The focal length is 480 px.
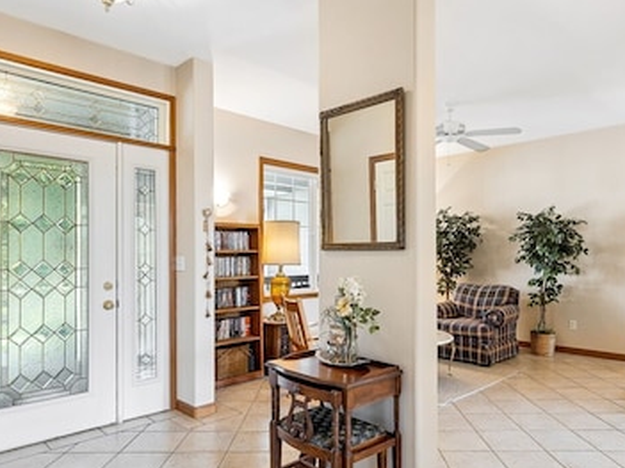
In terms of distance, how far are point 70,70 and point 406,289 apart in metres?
2.82

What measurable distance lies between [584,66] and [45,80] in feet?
13.3

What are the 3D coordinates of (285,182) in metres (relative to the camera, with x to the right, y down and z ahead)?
(-0.31, -0.61, 5.84)

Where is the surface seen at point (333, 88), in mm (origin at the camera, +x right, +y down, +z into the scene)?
(120, -767, 2582)

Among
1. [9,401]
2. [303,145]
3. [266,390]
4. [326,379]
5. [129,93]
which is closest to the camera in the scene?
[326,379]

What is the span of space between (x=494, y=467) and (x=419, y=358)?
1.18 metres

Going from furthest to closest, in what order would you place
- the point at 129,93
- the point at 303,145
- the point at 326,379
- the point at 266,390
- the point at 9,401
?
the point at 303,145 > the point at 266,390 > the point at 129,93 > the point at 9,401 > the point at 326,379

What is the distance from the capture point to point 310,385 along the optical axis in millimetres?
2078

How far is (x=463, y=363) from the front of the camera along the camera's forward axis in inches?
211

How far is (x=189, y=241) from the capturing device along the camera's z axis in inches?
150

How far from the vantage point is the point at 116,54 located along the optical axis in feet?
12.1

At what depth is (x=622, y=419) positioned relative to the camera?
11.4 ft

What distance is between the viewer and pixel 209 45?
141 inches

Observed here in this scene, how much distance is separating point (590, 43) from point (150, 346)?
3975 mm

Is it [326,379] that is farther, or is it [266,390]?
[266,390]

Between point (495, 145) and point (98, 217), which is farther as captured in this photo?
point (495, 145)

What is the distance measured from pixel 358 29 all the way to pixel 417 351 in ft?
5.27

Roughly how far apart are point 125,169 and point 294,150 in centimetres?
256

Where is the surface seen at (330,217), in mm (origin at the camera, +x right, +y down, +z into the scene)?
(103, -82, 2614)

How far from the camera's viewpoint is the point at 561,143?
234 inches

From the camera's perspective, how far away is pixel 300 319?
159 inches

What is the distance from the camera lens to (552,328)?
19.5ft

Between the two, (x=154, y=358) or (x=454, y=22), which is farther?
(x=154, y=358)
